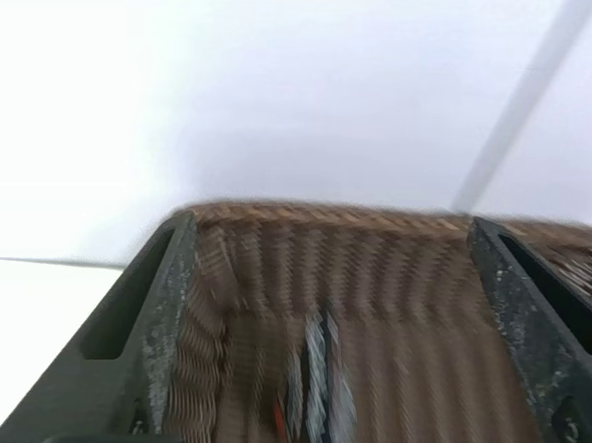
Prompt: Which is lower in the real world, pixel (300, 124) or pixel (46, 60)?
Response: pixel (300, 124)

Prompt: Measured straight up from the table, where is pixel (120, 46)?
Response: 0.207 meters

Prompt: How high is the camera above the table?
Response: 0.328 meters

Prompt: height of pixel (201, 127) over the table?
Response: 0.160 meters

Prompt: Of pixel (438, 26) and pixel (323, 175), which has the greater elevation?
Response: pixel (438, 26)

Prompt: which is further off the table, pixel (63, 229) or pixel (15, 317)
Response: pixel (63, 229)

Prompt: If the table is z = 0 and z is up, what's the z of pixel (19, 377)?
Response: 0.000 meters

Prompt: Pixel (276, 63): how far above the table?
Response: 0.203 meters

